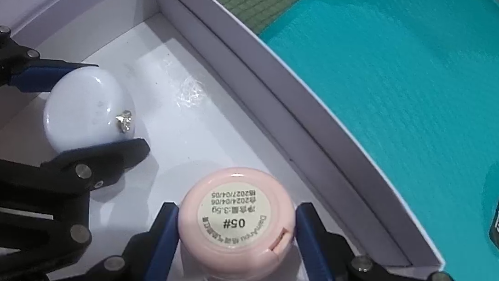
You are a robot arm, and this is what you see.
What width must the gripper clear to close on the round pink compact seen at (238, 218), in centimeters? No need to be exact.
4 centimeters wide.

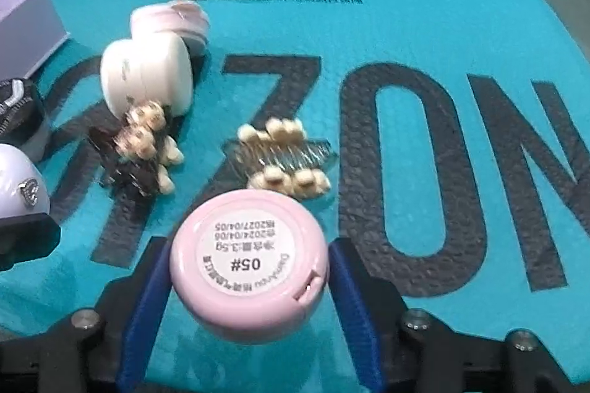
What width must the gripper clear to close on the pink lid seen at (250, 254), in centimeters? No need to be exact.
4 centimeters wide.

